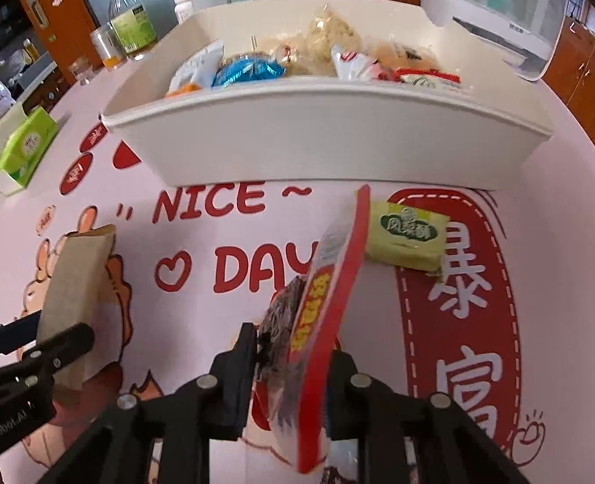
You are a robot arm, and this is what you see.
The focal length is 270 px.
Can you tell if the spot at column 193, row 306 is closer to the camera than the spot at column 322, row 43? (Y/N)
Answer: Y
Depth estimate for the spot at column 70, row 147, please. (in mm) Tell me briefly.
Answer: About 263mm from the camera.
I'm trying to tell which is farther from the camera, the spot at column 292, row 483 or the spot at column 107, row 316. Tell me briefly.
Answer: The spot at column 107, row 316 is the more distant one.
Say the depth of the spot at column 216, row 158. (in mm) Tell me briefly.
Answer: It's 167mm away.
How far is the spot at column 238, row 323 from me, looking through this camera (mm)? Tell me briefly.
Answer: I'd estimate 152mm.
